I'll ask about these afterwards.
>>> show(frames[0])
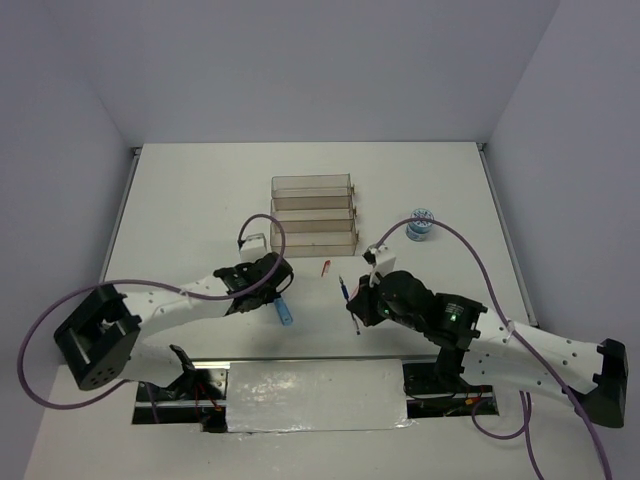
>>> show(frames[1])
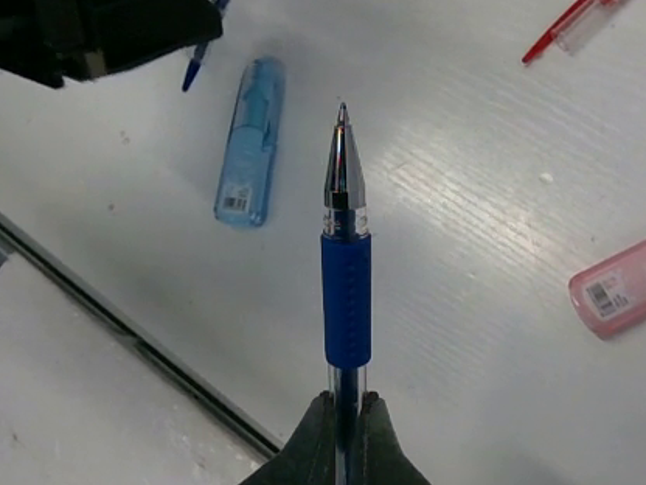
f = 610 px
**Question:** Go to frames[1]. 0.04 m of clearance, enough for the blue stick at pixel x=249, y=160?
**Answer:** Yep

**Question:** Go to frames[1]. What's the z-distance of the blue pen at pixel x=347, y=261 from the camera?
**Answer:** 0.124 m

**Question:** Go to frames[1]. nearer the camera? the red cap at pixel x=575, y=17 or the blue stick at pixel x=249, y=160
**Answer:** The red cap

